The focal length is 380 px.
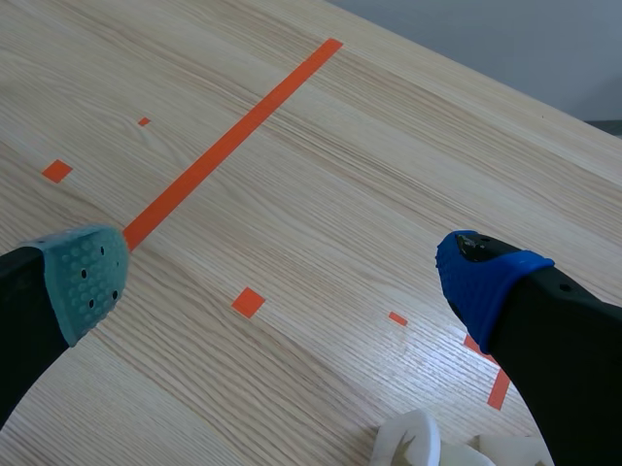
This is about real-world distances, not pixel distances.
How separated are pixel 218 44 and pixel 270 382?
0.379 meters

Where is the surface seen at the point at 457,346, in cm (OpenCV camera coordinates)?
(11.2, 9.2, 30.2)

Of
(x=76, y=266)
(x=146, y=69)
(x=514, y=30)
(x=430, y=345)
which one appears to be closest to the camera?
(x=76, y=266)

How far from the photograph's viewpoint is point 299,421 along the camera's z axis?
0.871 ft

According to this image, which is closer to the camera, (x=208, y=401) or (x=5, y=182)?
(x=208, y=401)

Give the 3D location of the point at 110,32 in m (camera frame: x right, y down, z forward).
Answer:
(-0.240, -0.230, 0.435)

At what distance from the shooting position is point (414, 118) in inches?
16.38

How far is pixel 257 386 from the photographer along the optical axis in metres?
0.273

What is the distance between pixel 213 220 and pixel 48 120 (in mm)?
202

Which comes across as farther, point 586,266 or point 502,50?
point 502,50

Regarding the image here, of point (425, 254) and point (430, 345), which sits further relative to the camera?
point (425, 254)

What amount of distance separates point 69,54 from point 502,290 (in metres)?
0.498

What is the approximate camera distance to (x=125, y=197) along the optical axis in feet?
1.100

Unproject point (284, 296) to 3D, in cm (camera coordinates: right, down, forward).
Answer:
(-2.7, 5.3, 30.7)

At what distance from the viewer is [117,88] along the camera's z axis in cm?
39.5

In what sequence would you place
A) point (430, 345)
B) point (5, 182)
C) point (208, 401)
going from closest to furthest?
point (208, 401) < point (430, 345) < point (5, 182)

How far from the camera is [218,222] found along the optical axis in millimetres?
333

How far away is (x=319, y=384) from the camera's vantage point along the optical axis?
0.278 m

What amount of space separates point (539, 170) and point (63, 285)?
43.3 centimetres

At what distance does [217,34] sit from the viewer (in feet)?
1.481

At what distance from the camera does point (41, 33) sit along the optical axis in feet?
1.388

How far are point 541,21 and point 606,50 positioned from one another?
0.240 metres

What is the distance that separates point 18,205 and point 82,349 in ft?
0.477
